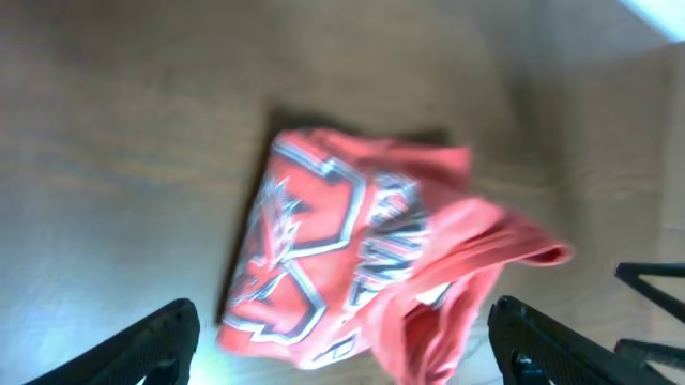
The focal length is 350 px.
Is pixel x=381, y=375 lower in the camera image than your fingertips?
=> Yes.
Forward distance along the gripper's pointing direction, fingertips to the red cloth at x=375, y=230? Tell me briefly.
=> Roughly 0.140 m ahead of the tips.
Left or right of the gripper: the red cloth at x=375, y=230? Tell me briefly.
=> Confirmed: right.
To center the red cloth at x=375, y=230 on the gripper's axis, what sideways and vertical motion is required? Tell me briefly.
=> It's 0.021 m right and 0.060 m down.
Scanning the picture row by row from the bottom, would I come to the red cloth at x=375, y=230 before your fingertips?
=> No.
